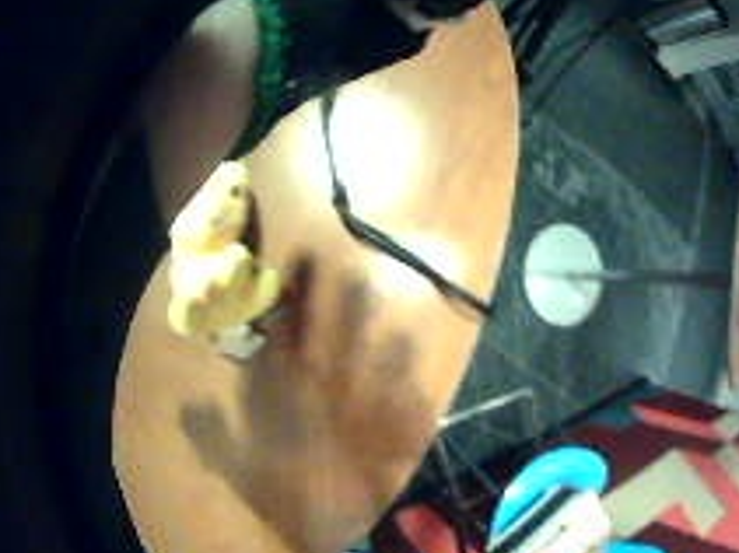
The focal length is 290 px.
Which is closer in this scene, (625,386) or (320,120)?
(320,120)

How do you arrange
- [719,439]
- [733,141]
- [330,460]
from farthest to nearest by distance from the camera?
[733,141], [719,439], [330,460]

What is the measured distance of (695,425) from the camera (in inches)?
23.45

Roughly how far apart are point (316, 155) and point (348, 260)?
2.76 inches

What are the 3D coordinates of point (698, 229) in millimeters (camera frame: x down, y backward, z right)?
(-568, -1159, 2425)

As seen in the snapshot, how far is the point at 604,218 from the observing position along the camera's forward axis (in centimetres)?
115.7

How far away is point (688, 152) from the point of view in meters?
1.172

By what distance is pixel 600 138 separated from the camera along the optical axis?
3.849 ft

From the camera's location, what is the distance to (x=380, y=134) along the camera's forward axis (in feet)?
0.586

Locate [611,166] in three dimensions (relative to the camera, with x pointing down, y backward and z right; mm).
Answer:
(-733, -1170, 1262)

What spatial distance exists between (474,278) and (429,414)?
0.322ft

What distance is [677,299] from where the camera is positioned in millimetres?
1197

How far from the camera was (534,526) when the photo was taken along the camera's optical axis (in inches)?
16.39

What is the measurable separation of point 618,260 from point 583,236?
0.302 meters

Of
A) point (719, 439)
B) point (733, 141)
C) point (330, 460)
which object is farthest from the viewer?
point (733, 141)

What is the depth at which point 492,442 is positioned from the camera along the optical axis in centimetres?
117.7

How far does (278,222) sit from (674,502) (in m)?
1.464

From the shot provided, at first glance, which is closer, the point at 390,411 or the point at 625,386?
the point at 390,411

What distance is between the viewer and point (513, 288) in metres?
1.188

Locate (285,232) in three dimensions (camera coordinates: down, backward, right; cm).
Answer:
(-2.7, -17.7, -5.3)

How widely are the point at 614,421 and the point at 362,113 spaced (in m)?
1.766

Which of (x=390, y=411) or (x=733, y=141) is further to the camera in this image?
(x=733, y=141)

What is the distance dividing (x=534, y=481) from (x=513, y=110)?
0.801 metres
